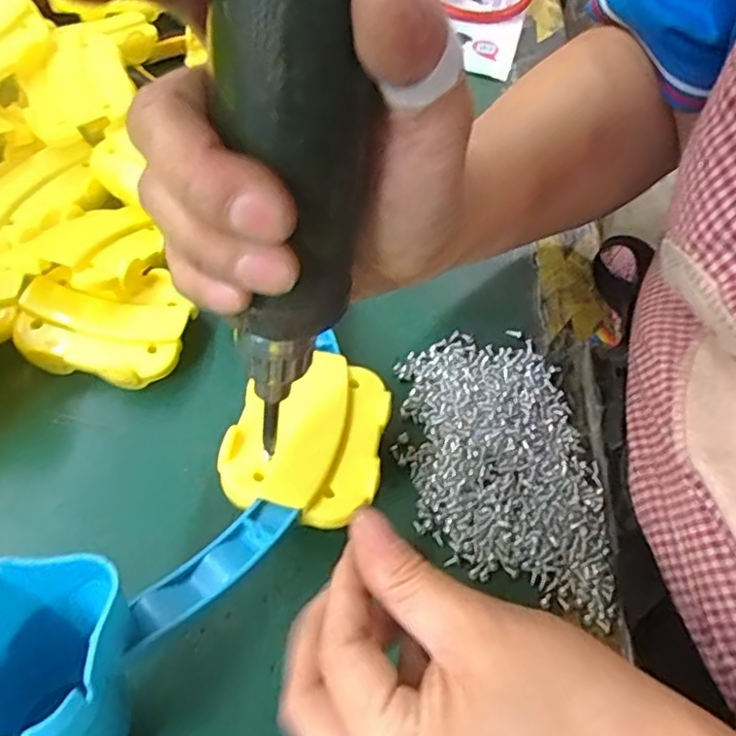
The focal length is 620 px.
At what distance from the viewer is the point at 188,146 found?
0.137 m

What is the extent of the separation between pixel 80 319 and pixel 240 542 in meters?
0.159

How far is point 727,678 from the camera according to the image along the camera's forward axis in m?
0.231

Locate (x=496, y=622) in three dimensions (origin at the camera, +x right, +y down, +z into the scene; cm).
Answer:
(3.8, 7.5, 19.0)

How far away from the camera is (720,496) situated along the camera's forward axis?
22.0cm

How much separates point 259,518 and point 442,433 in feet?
0.380

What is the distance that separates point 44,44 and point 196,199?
0.316 m

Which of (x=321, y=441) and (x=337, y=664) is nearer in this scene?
(x=337, y=664)

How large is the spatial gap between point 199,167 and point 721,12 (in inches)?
8.55

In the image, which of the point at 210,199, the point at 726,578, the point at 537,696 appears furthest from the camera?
the point at 726,578

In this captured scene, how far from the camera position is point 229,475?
0.249 m

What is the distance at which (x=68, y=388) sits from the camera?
31.6cm

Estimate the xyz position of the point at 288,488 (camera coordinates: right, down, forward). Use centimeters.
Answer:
(-3.1, 4.6, 24.4)

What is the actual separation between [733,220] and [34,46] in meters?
0.385

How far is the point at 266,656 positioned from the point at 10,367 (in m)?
0.189

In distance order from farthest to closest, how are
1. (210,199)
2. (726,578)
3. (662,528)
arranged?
(662,528) → (726,578) → (210,199)

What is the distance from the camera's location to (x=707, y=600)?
23.8cm

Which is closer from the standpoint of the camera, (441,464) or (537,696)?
(537,696)

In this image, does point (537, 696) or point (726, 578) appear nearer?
point (537, 696)

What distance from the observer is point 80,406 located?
312mm

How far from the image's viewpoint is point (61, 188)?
360 mm

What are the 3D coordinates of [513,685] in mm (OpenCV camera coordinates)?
(39, 86, 175)

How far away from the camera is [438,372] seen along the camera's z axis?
33.6 centimetres
